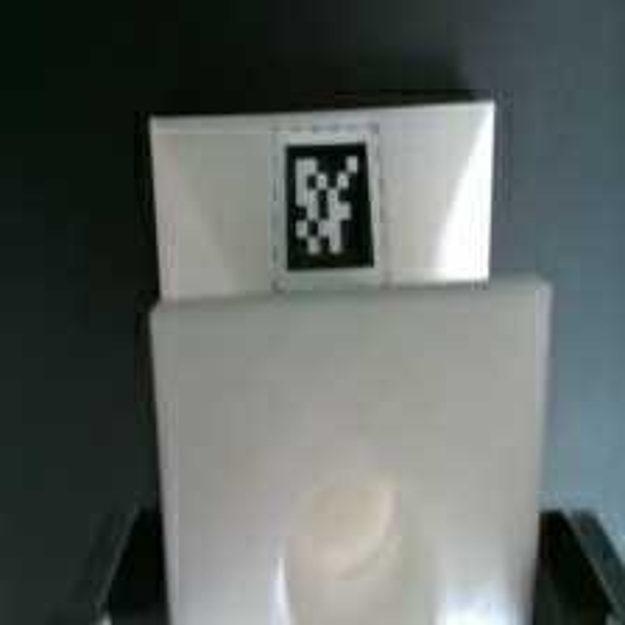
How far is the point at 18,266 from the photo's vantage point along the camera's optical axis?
0.392ft

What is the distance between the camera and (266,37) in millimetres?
116

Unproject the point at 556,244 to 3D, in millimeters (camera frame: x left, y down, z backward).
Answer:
(-69, -10, -127)

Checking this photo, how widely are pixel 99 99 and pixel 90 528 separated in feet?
0.227

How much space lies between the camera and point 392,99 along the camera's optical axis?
12.0 centimetres

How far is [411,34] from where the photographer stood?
11.8cm

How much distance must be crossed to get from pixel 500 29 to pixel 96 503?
0.136 metres

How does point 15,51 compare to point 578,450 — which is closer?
point 15,51

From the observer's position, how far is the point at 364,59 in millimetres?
118

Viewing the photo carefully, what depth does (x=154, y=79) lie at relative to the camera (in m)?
0.116

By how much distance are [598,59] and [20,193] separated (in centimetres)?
15.8

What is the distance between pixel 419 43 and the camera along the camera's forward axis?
0.118 metres

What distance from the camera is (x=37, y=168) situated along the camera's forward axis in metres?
0.117

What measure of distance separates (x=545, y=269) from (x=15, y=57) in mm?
147

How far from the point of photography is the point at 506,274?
0.127 m

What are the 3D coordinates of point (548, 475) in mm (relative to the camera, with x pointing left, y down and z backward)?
(-71, 29, -136)

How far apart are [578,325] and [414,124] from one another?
7.2 cm

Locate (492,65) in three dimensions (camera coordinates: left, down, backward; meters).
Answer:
(-0.048, -0.037, -0.120)
